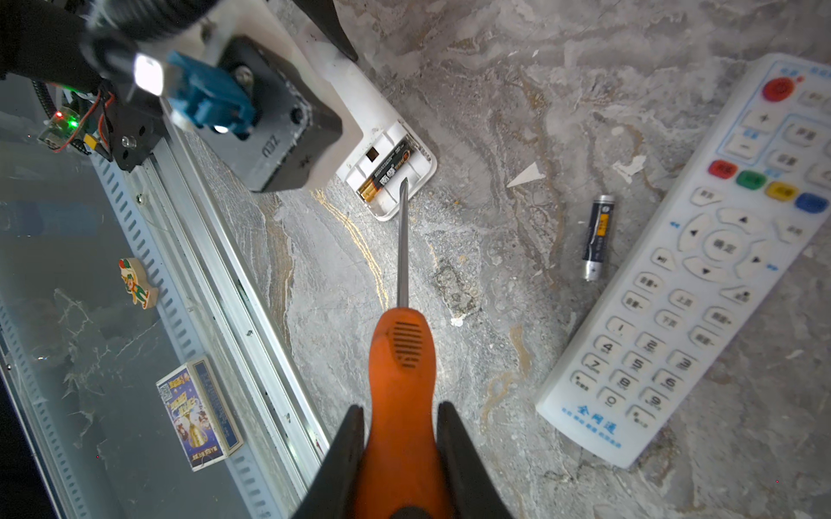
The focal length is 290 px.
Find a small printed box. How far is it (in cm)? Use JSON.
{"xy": [188, 390], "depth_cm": 26.9}
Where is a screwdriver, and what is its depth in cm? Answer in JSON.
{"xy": [402, 482], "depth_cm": 6.5}
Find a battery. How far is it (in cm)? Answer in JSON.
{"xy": [604, 202], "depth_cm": 15.4}
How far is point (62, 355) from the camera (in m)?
0.39
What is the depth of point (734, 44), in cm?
13.1
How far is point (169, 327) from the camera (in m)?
0.30
